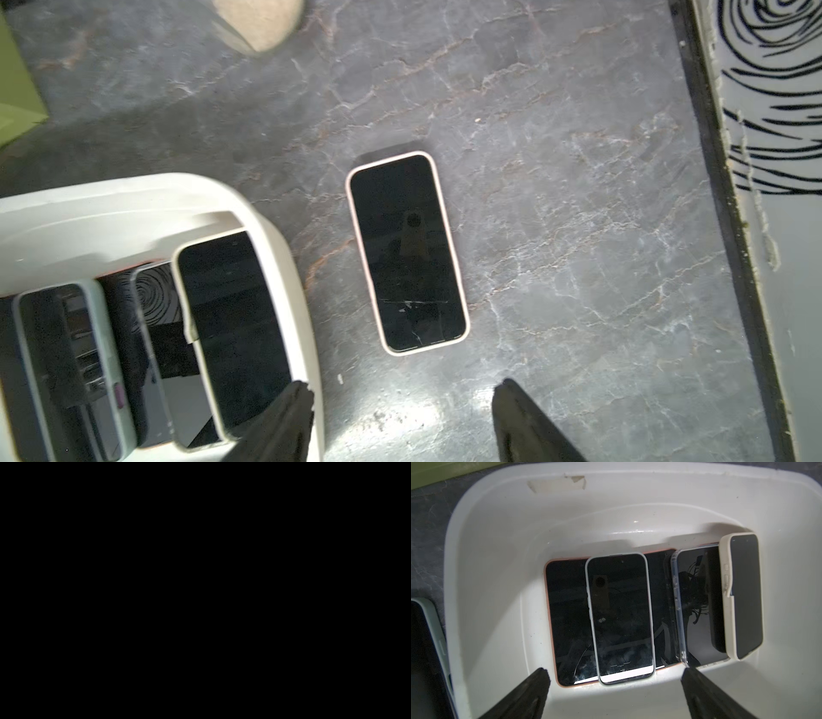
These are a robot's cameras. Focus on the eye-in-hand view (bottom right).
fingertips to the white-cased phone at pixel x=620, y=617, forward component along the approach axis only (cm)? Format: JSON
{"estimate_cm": 7.7}
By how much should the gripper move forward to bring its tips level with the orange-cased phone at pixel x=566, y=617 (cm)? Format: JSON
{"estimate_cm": 7.4}
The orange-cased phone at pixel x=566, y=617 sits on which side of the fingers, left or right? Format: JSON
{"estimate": "left"}
